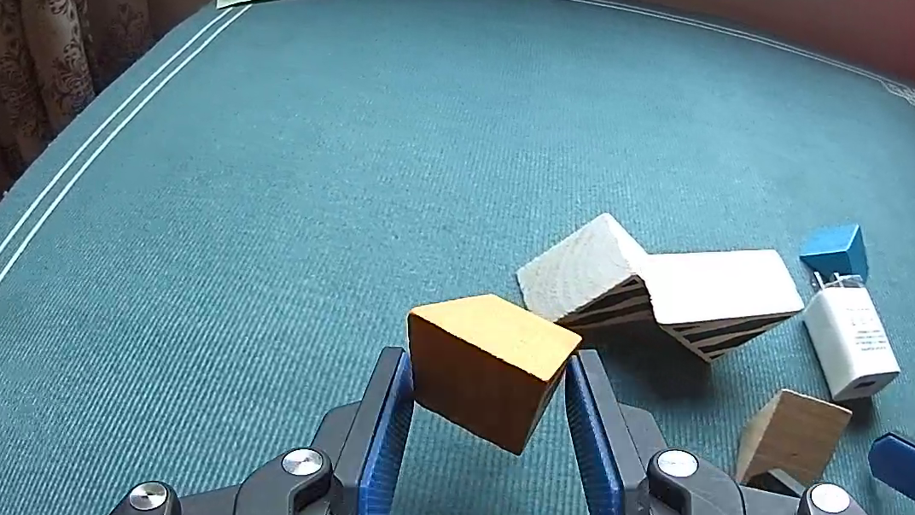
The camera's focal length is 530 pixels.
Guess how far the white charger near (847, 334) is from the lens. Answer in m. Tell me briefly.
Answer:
The estimated depth of the white charger near (847, 334) from the camera is 0.165 metres.
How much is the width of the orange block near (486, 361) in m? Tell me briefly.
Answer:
The estimated width of the orange block near (486, 361) is 0.031 metres.
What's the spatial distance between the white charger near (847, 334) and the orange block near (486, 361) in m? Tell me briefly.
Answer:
Straight-line distance, the white charger near (847, 334) to the orange block near (486, 361): 0.156 metres.
